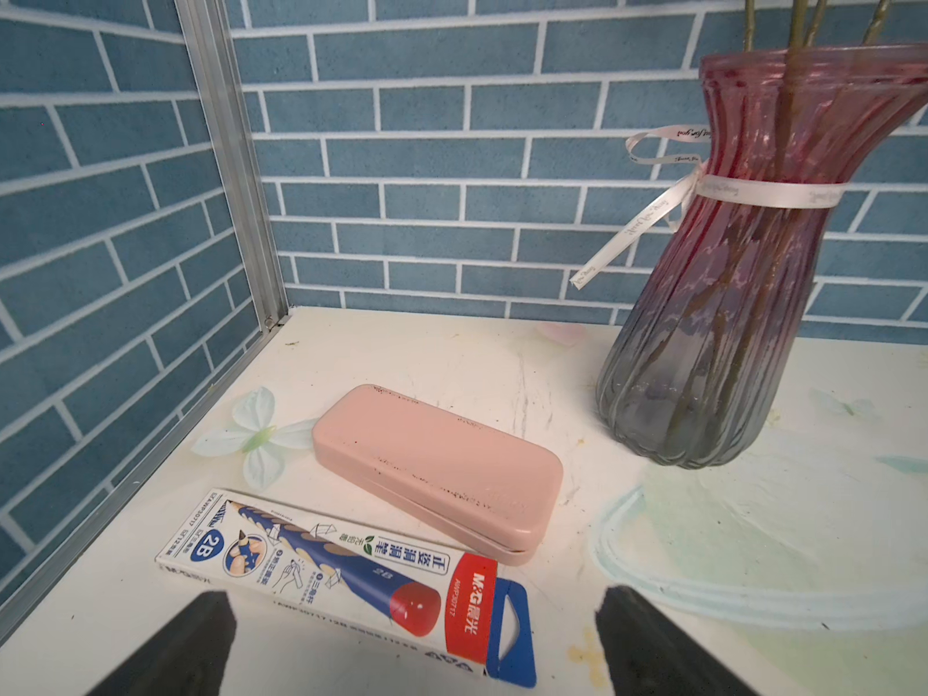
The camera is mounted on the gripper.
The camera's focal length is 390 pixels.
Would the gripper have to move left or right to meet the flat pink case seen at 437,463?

right

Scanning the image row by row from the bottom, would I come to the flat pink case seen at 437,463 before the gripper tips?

no

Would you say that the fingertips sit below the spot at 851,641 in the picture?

no

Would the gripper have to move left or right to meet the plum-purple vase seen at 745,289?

right

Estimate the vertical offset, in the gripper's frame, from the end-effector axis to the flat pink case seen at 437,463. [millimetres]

down by 69

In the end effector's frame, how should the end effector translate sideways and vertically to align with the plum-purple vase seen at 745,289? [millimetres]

right by 175 / up by 32

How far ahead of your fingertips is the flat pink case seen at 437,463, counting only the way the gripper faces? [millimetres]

130

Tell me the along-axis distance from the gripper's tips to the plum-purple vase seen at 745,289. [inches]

5.5

